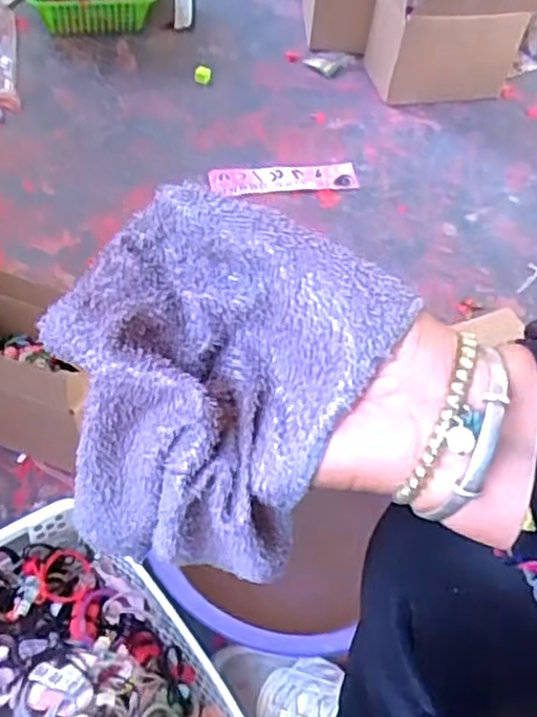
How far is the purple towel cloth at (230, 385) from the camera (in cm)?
28.7
